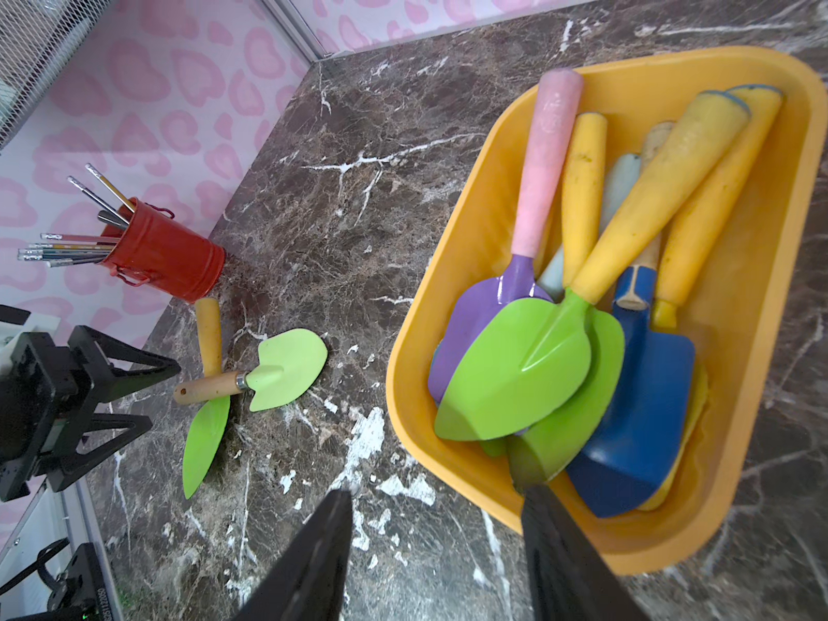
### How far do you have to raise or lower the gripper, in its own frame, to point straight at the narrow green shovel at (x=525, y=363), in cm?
You'd move 2.9 centimeters down.

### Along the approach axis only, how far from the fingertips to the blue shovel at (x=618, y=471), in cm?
6.4 centimeters or so.

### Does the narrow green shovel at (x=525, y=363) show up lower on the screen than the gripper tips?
Nope.

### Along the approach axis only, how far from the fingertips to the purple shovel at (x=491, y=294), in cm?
15.2 centimeters or so.

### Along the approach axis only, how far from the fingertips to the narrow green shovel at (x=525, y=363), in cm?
10.8 centimeters or so.

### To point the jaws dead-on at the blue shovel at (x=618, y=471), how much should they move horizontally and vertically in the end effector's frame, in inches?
It's 3.8 inches right and 2.4 inches down in the gripper's frame.

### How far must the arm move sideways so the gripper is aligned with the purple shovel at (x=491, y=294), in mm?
That's 39 millimeters right.

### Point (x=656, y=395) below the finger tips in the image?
Nope.

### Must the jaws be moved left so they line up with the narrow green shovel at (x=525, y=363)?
Nope

